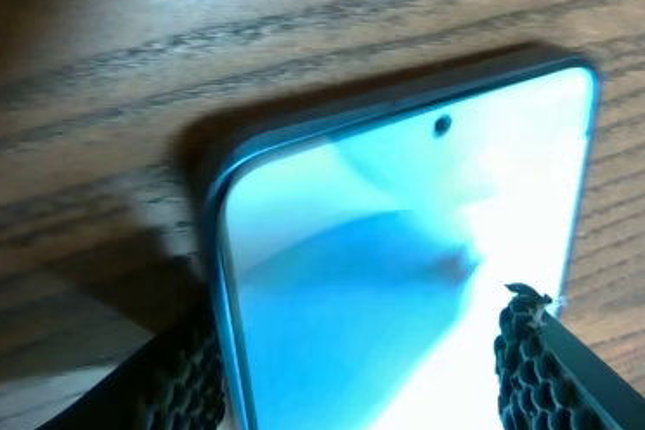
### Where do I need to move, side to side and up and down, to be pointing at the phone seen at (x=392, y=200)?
0.009 m right, then 0.022 m up

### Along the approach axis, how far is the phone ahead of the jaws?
About 0.008 m

